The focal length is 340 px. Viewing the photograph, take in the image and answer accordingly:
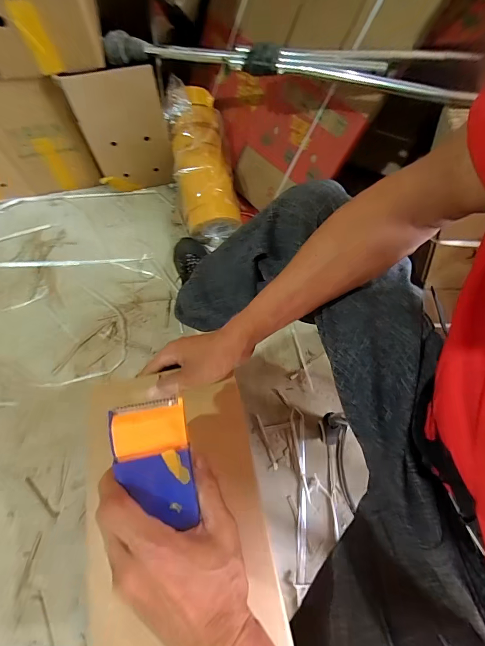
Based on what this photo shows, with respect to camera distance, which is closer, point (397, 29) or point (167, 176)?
point (397, 29)

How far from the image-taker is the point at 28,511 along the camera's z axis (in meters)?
0.691

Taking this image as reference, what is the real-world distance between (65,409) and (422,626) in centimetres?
70.1

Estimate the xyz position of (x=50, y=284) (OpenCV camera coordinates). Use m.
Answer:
(-0.488, -0.100, 0.865)

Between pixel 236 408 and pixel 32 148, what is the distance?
0.827m

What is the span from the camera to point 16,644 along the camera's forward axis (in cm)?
61.3

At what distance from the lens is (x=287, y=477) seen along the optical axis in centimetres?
77.9

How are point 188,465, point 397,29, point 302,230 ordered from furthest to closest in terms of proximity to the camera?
point 397,29
point 302,230
point 188,465

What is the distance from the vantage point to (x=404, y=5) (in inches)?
24.05

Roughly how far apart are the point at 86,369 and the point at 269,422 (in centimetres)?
42.9

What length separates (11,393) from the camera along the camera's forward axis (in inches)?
29.76

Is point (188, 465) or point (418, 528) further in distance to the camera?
point (418, 528)

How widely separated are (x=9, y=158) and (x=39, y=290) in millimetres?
338

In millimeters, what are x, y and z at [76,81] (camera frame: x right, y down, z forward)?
(-335, -488, 660)

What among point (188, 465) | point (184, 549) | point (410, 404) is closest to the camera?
point (184, 549)

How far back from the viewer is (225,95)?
2.818ft

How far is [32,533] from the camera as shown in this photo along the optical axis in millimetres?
674

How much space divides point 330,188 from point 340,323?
176mm

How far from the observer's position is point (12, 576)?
0.650 meters

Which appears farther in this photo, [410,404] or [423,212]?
[410,404]

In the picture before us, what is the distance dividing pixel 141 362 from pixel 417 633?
63.9 centimetres

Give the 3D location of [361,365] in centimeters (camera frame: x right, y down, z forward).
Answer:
(14.9, 5.1, 43.9)

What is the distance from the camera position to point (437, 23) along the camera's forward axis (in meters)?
0.591
